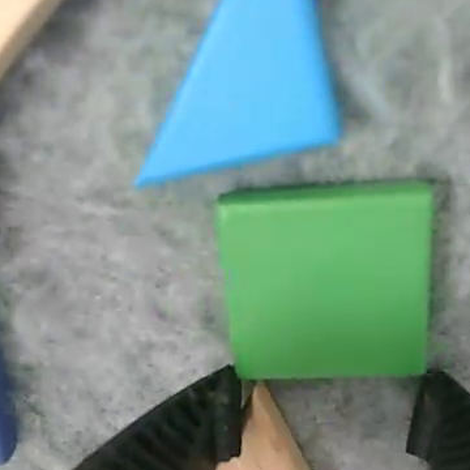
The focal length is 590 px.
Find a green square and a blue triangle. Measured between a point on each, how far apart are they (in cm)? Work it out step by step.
Green square: pixel (327, 263), depth ≈ 10.1 cm
Blue triangle: pixel (253, 99), depth ≈ 8.6 cm
Offset in the image plane ≈ 2.6 cm
Depth offset = 10.1 - 8.6 = 1.5 cm
Total distance = sqrt(offset in the image plane^2 + depth offset^2) = sqrt(2.6^2 + 1.5^2) = 3.0 cm
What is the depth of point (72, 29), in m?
0.092
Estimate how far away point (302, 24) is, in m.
0.081
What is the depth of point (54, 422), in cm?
13.1
